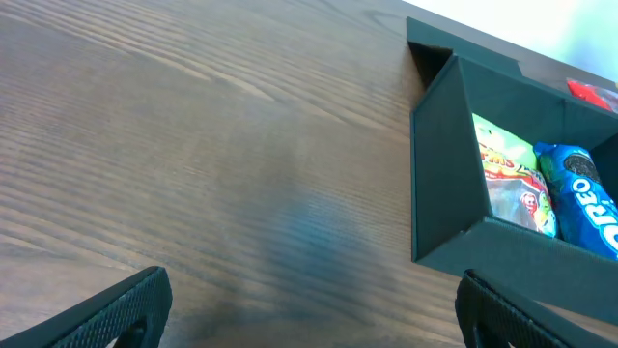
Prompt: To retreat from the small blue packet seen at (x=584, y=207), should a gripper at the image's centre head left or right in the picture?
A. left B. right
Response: A.

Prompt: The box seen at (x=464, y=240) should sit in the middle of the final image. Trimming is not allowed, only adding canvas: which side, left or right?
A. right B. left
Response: A.

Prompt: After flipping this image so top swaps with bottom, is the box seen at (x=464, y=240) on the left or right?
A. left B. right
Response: B.

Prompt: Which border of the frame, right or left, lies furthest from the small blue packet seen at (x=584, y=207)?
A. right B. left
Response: B.

